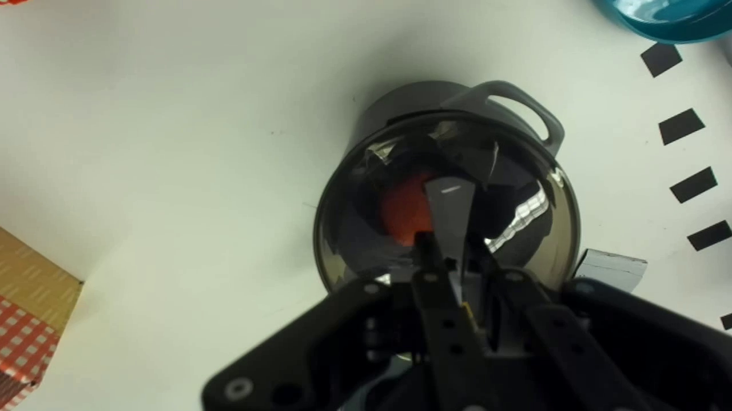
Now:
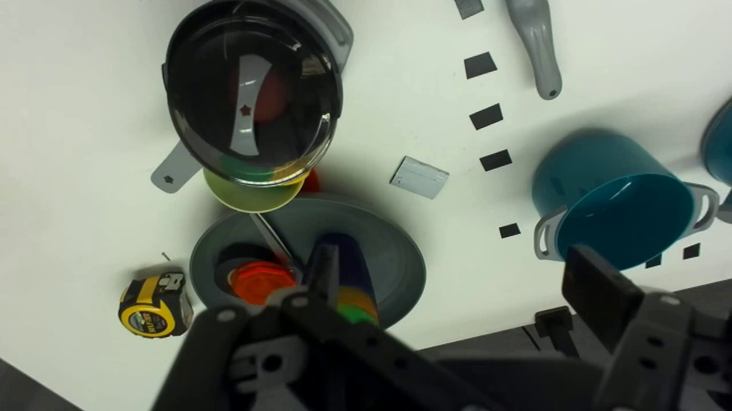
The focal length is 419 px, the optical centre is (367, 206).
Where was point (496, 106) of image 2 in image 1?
[707, 170]
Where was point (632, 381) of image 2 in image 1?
on the gripper
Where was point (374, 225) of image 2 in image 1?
hidden
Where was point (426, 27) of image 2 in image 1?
[608, 97]
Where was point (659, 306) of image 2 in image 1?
on the gripper
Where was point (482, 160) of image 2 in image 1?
[691, 238]
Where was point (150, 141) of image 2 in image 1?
[288, 280]
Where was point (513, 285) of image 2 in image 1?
out of view
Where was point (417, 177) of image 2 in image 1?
[605, 271]
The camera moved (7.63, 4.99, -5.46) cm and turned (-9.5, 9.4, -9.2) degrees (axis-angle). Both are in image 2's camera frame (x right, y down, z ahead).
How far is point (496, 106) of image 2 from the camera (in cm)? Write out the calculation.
In image 1: (707, 170)
Lens distortion: small
With the camera's turn undone = (707, 170) rotated by (9.5, -9.4, 9.2) degrees = (617, 152)
Shift in x = 617 − 496 = 121 px
Pixels from centre = 617 − 367 = 250 px
Depth = (focal length × move right − pixels from centre × move ahead) ÷ shift = (419 × 7.63 − 250 × (-5.46)) ÷ 121 = (3196.97 − (-1365)) ÷ 121 = 4561.97 ÷ 121 = 37.7 cm
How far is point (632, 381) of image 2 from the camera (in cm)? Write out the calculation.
In image 1: it moves with the camera, so can't triangulate
Depth ≈ 7.8 cm
